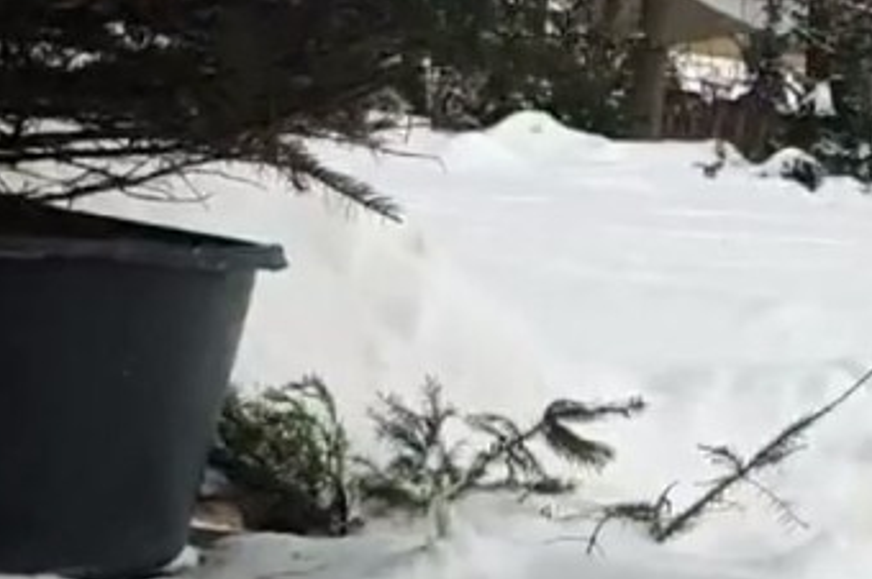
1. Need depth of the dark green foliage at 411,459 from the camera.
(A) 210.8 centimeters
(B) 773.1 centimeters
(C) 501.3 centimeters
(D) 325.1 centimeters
(D)
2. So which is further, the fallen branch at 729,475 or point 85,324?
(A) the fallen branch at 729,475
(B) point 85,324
(A)
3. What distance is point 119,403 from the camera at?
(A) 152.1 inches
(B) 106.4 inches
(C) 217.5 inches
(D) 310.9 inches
(B)
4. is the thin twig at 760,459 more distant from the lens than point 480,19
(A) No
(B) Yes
(B)
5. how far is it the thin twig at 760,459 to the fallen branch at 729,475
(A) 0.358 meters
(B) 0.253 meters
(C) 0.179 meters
(B)
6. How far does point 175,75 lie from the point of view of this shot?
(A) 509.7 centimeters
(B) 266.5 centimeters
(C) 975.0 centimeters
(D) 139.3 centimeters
(B)
